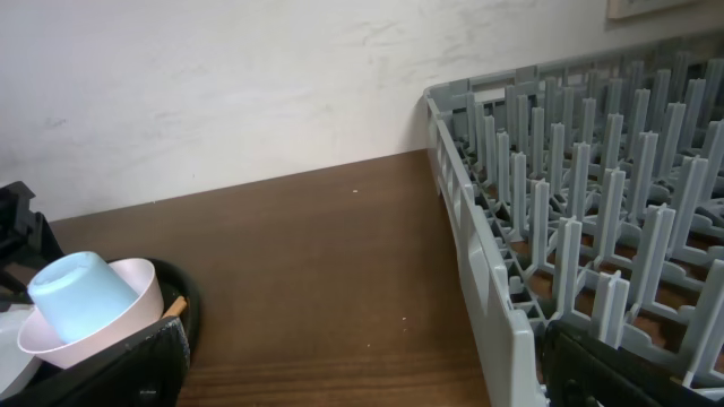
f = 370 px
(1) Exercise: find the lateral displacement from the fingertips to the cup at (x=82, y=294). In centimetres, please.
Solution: left 25
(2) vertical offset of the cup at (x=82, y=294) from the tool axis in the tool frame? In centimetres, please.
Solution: down 14
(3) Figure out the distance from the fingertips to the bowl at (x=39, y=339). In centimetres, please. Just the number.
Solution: 38
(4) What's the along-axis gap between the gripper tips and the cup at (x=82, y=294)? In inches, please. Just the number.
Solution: 7
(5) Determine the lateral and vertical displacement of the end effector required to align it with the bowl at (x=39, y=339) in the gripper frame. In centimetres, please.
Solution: left 29 / down 18
